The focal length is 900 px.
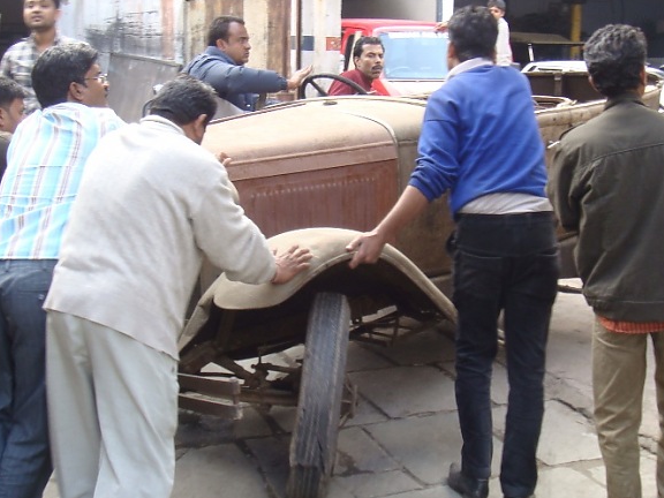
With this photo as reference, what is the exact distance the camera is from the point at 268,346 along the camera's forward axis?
3905 mm

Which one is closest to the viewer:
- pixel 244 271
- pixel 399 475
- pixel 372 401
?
pixel 244 271

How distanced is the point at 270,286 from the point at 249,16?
8.82 metres

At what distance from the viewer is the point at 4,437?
2911mm

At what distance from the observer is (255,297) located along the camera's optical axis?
311 centimetres

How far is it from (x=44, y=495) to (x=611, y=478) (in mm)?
2059

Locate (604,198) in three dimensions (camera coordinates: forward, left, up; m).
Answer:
(2.83, -0.87, 0.16)

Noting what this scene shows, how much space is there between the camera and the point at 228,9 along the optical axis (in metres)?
11.5

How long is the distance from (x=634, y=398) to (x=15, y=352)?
6.48 ft

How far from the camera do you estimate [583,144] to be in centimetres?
289

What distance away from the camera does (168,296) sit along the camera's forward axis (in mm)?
2565

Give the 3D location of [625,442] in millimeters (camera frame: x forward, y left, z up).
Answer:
(2929, -957, -629)

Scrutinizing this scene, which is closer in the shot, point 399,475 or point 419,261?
point 399,475

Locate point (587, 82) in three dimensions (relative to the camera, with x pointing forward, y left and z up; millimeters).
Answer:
(6081, -1754, 1144)

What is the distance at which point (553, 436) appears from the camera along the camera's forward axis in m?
3.89

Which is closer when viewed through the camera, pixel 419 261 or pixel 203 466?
pixel 203 466

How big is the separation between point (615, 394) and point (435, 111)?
3.70ft

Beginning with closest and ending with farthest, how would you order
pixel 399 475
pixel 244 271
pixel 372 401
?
pixel 244 271, pixel 399 475, pixel 372 401

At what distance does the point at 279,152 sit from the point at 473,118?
3.50 ft

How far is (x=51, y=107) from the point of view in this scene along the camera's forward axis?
2943mm

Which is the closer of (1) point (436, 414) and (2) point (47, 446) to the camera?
(2) point (47, 446)

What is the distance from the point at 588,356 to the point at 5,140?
3.24 m

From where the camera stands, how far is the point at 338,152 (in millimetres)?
4006
